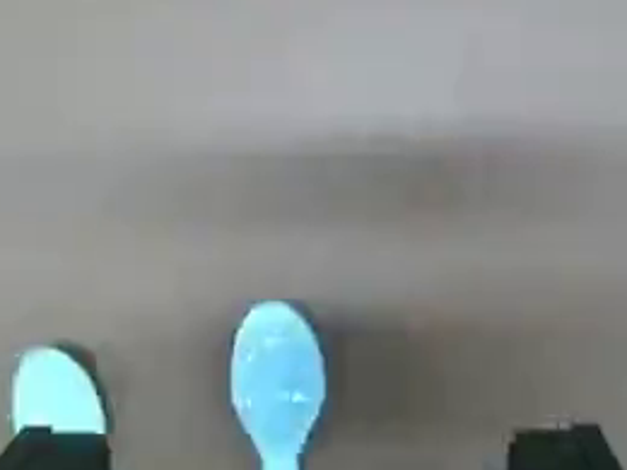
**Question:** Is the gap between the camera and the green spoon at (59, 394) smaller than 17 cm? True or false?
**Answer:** False

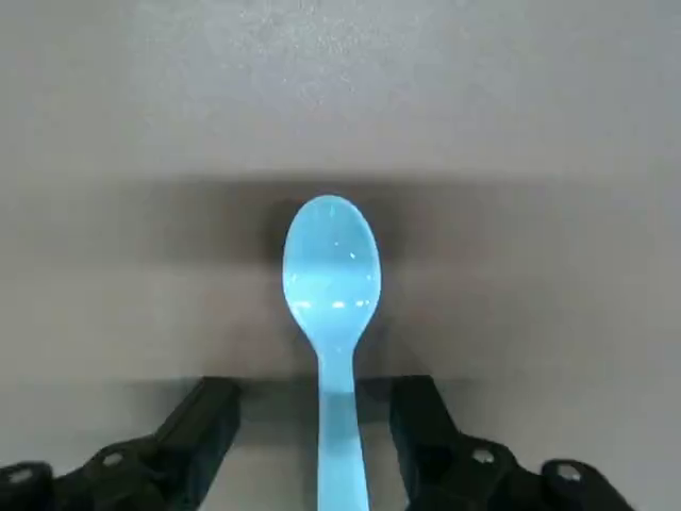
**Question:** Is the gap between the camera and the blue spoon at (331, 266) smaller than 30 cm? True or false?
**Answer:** True

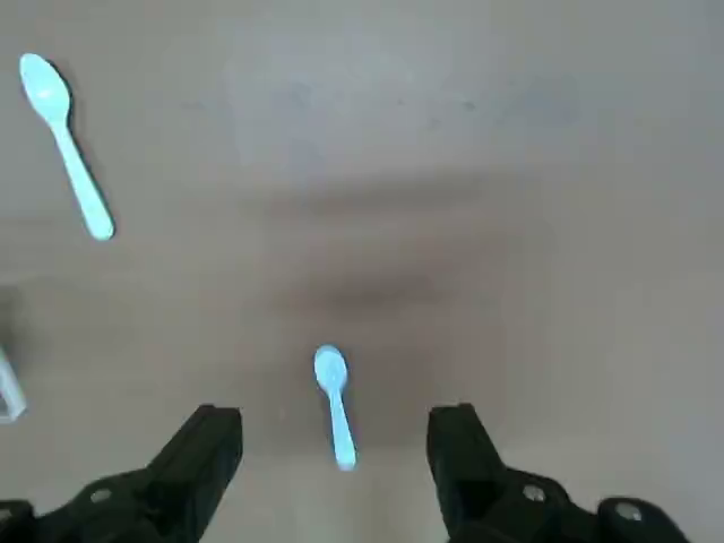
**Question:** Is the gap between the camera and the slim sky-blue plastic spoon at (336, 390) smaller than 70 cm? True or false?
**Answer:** True

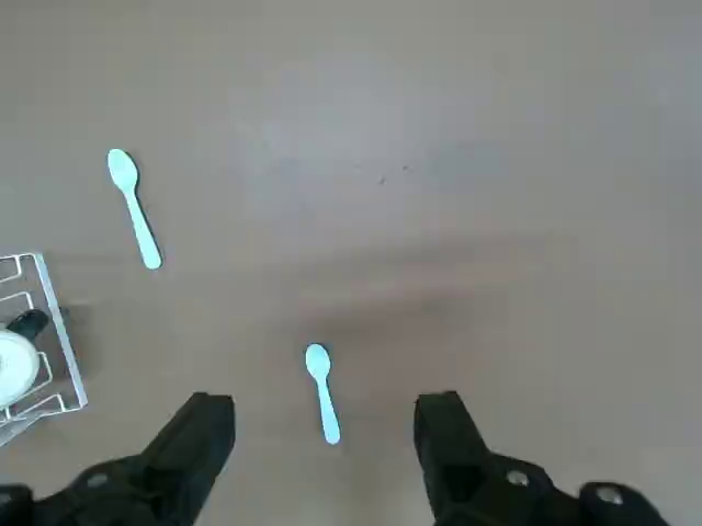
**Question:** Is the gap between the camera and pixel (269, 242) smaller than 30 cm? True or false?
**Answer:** False

